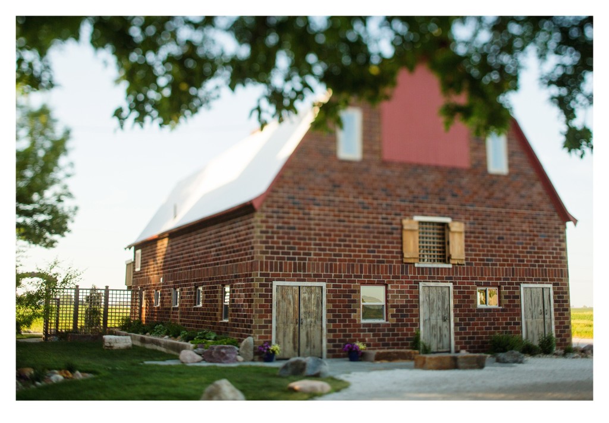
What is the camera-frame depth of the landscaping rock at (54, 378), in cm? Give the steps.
Edge pixels: (47, 378), (63, 378)
Actual size across the view ≈ 30.3 cm
Size in pixels = 63 - 47 = 16 px
Focal length ≈ 690 px
Distance from the camera = focal length × actual size / size in pixels = 690 × 30.3 / 16 = 1306.7 cm
